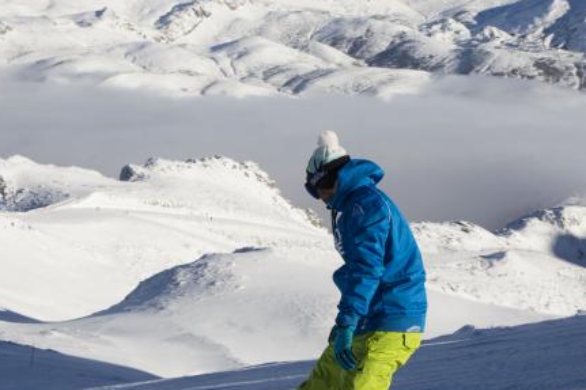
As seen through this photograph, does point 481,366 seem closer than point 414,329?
No

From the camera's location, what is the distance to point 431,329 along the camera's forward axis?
1054 inches

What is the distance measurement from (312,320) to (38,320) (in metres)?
12.5

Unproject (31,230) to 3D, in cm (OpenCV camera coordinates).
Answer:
(-1337, 182, 5048)

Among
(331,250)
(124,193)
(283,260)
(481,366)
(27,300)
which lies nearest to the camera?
(481,366)

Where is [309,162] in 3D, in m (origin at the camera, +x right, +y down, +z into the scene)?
(0.09, -0.18, 5.48)

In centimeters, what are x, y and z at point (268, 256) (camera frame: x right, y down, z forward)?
(-80, 201, 3217)

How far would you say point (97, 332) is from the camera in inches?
943

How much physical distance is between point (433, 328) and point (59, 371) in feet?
41.8

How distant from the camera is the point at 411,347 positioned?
17.1 feet

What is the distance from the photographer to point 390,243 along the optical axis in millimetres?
5115

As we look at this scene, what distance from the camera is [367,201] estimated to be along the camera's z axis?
505 centimetres

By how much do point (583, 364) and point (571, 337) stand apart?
2.17 meters

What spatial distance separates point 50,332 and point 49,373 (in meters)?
6.25

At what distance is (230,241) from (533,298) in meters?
21.9

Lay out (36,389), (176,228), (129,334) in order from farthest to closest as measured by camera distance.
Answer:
1. (176,228)
2. (129,334)
3. (36,389)

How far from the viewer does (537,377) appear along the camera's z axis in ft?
27.3

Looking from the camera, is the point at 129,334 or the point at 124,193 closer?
the point at 129,334

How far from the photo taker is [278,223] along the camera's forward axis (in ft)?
247

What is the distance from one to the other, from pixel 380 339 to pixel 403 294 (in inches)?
10.5

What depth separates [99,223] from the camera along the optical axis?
58.2m

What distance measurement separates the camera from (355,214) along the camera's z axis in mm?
5029

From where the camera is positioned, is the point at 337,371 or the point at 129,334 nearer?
the point at 337,371
